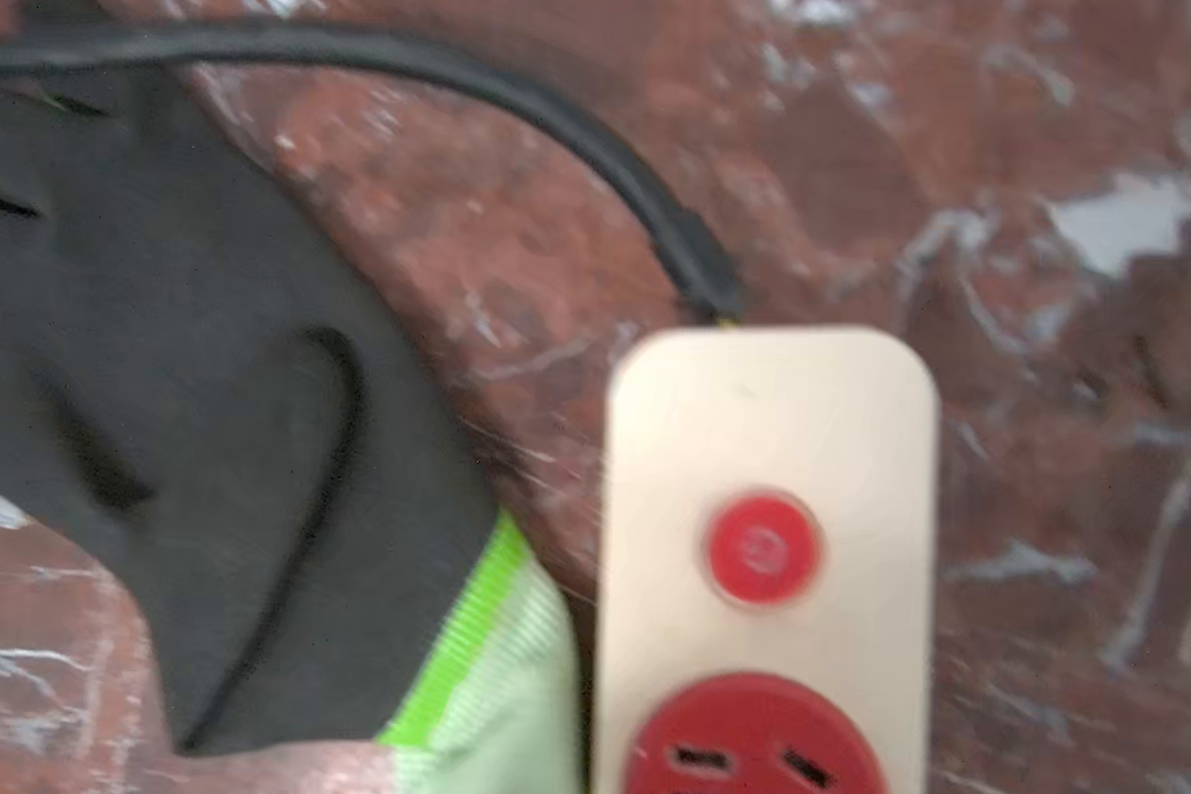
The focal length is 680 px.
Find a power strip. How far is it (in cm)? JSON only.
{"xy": [770, 445], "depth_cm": 10.1}
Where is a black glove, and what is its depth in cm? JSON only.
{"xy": [175, 381], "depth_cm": 14.8}
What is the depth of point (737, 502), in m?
0.101
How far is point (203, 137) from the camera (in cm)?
14.7
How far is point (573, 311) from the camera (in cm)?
13.8
